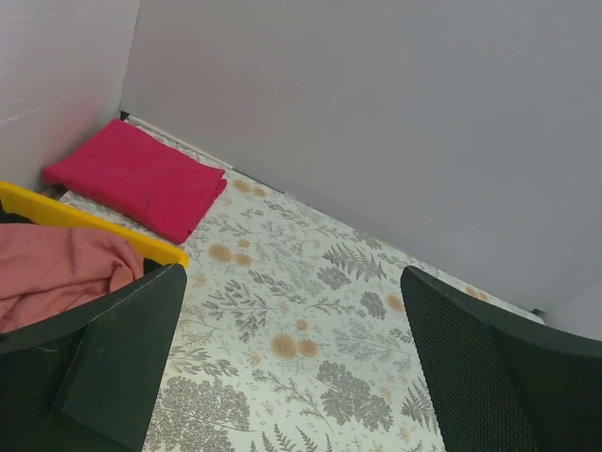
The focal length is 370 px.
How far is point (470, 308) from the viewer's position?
97mm

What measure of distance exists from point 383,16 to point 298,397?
2.015ft

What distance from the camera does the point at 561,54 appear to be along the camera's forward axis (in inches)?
24.71

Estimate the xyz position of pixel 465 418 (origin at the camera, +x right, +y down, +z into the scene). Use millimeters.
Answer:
(44, 48, 94)

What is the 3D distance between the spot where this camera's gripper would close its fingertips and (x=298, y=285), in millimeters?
490

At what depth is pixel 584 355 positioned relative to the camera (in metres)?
0.060

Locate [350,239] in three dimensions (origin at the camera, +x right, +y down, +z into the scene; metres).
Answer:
(0.124, 0.022, 0.807)

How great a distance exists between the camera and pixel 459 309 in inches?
3.82

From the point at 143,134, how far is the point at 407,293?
65.9 centimetres

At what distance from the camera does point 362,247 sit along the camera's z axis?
0.811 meters

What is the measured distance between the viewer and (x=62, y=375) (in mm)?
74

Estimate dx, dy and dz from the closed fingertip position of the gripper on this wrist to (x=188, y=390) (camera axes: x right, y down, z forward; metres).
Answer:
(-0.121, 0.169, 0.278)

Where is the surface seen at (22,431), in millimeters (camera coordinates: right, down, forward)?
(-50, 37, 67)

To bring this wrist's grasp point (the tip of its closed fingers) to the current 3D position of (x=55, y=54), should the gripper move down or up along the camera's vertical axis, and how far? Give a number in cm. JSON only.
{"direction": "up", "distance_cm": 23.4}

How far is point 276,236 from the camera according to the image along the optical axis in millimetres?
697

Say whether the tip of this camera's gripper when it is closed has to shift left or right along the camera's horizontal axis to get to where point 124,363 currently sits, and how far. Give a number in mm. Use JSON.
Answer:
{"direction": "left", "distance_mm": 45}

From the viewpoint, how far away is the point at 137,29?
2.169 feet

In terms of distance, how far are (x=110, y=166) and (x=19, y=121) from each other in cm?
16.7

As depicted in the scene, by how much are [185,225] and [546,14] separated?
2.230 feet

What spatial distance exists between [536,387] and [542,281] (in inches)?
41.94

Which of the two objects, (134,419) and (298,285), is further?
(298,285)

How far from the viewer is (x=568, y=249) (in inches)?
34.37

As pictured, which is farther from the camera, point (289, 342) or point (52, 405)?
point (289, 342)

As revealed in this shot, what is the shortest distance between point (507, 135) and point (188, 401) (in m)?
0.728

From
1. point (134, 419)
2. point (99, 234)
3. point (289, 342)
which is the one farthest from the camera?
point (289, 342)

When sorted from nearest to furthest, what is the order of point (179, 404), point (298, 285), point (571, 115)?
1. point (179, 404)
2. point (298, 285)
3. point (571, 115)

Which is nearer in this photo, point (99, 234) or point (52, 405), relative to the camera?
point (52, 405)
